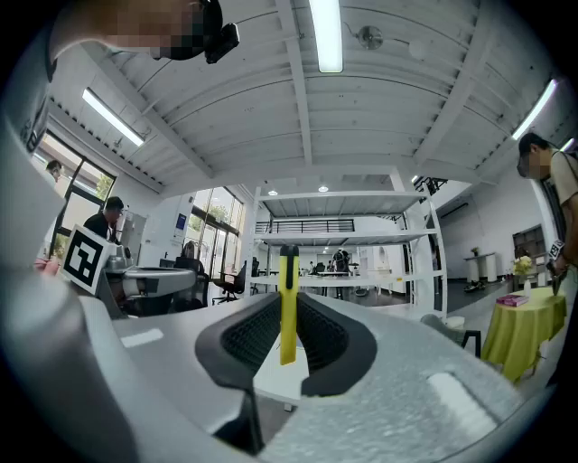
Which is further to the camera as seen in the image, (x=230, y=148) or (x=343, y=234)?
(x=230, y=148)

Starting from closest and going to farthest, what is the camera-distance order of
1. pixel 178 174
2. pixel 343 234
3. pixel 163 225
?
pixel 343 234 < pixel 178 174 < pixel 163 225

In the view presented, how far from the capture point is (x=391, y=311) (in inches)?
44.73

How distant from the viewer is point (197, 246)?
4458mm

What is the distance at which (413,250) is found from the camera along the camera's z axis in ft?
4.591

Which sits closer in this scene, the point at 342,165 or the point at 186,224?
the point at 342,165

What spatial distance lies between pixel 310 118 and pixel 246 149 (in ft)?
3.517

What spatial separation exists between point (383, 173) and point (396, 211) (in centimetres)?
74.6

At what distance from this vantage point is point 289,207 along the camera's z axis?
1650mm

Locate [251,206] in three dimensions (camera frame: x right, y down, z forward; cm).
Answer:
(-194.7, -109.6, 693.0)

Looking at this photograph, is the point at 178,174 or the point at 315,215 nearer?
the point at 315,215

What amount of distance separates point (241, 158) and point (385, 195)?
2.166 metres

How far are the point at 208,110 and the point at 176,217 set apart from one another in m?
3.457

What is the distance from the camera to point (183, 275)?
0.541 feet

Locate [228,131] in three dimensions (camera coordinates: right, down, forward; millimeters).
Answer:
(-851, -1342, 1591)

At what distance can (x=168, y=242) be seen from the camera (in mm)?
3189

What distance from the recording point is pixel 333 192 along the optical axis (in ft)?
4.193

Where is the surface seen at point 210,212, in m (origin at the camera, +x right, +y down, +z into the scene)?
(-3.164, -0.598, 5.100)

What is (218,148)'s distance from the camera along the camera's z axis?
1.878 m

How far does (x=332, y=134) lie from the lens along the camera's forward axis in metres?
1.624

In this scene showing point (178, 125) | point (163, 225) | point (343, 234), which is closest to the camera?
point (343, 234)

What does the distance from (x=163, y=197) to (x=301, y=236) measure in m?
4.000

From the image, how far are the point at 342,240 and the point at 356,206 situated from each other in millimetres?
446
